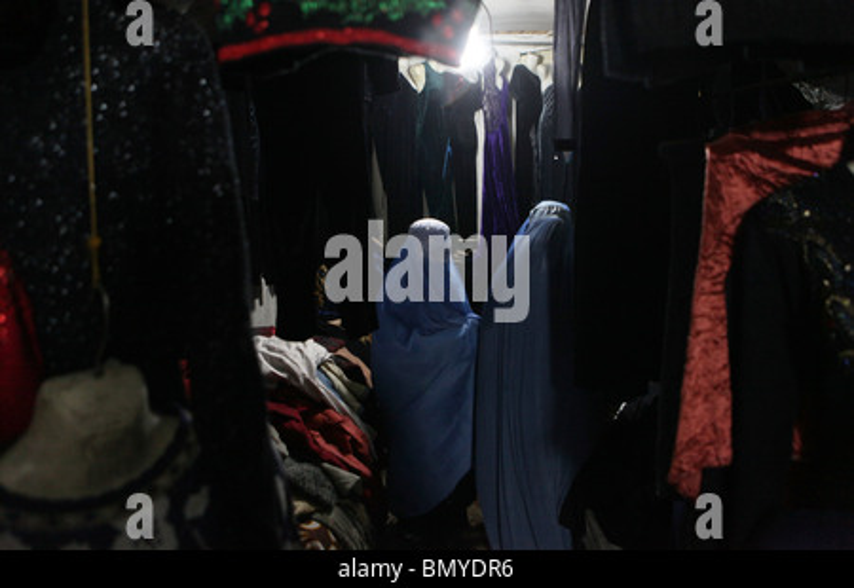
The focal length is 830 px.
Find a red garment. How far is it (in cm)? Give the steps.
Pixel: (321, 431)
Opposite edges: (270, 399), (371, 463)
Apparent span = √((371 - 270)² + (463 - 399)²) = 120 px
Actual span ≈ 41.1 cm
Depth = focal length · actual span / apparent span = 830 · 41.1 / 120 = 284.3 cm
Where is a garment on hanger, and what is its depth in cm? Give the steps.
Pixel: (678, 283)
Opposite edges: (663, 492), (689, 139)
Apparent span = √((689 - 663)² + (492 - 139)²) = 354 px
Actual span ≈ 82.8 cm
Depth = focal length · actual span / apparent span = 830 · 82.8 / 354 = 194.1 cm
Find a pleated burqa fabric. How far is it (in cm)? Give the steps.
Pixel: (532, 395)
Opposite edges: (520, 547), (543, 202)
Apparent span = √((543 - 520)² + (547 - 202)²) = 346 px
Actual span ≈ 117.2 cm
Depth = focal length · actual span / apparent span = 830 · 117.2 / 346 = 281.1 cm
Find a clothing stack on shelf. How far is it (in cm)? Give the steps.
Pixel: (325, 441)
Opposite edges: (300, 342), (352, 549)
Apparent span = √((352 - 300)² + (549 - 342)²) = 213 px
Actual span ≈ 72.9 cm
Depth = focal length · actual span / apparent span = 830 · 72.9 / 213 = 284.1 cm
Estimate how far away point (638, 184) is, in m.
2.121
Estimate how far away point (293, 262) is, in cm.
224.4
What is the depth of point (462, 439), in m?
3.133
